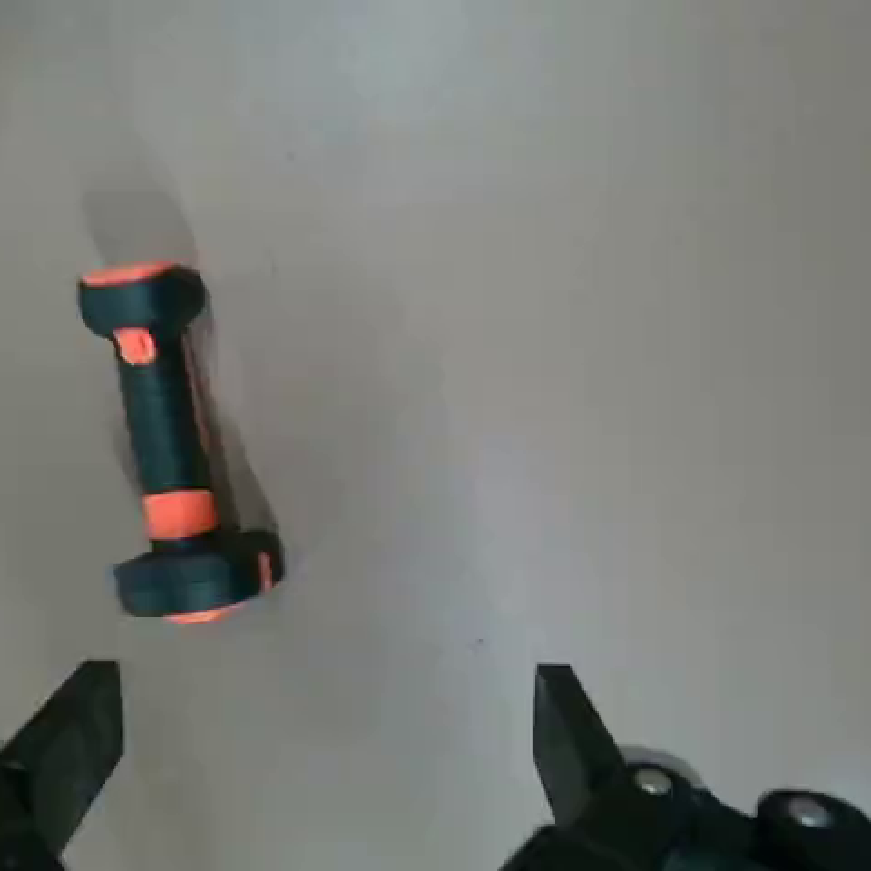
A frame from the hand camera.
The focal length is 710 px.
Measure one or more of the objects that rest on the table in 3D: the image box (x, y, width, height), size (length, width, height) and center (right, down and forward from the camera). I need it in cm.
- black and orange dumbbell: [78, 263, 205, 361], [17.8, 6.6, 8.7], [-12.8, 0.7, 33.9] cm

